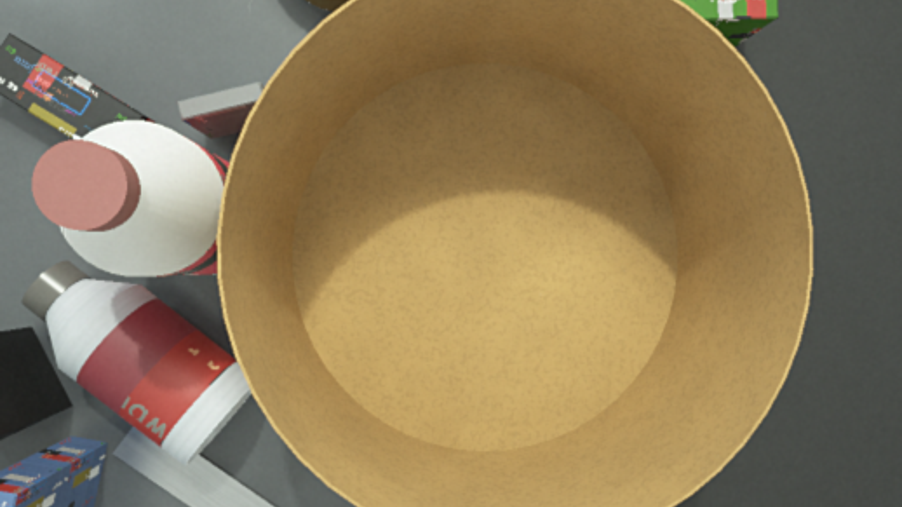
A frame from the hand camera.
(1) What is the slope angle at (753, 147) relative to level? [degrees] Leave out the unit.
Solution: 89
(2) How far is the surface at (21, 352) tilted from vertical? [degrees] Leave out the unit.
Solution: 0
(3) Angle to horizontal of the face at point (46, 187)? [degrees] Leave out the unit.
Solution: 0
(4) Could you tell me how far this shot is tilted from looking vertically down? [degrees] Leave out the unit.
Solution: 3
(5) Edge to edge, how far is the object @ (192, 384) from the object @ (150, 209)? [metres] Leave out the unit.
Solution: 0.015
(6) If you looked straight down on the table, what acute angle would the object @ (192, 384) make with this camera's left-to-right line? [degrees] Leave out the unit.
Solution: 40
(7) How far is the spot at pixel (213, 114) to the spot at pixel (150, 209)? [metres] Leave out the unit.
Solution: 0.105
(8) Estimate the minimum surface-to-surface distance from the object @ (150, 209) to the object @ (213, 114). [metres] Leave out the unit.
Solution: 0.012
